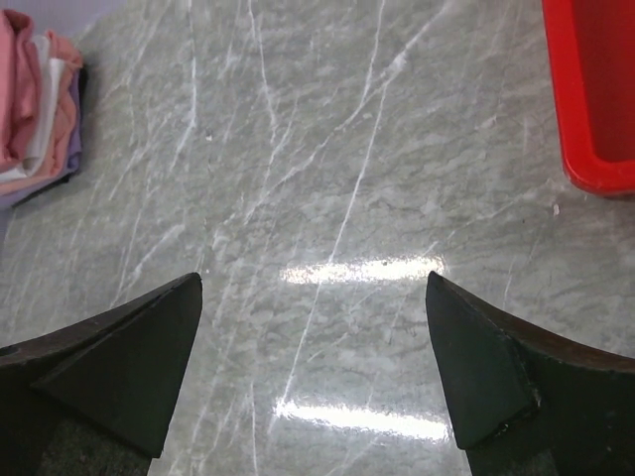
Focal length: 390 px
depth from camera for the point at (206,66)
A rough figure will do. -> About 49 centimetres.
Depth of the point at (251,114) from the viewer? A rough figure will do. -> About 43 centimetres.
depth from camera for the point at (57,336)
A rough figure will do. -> About 9 centimetres.
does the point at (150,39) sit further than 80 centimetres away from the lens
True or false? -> False.
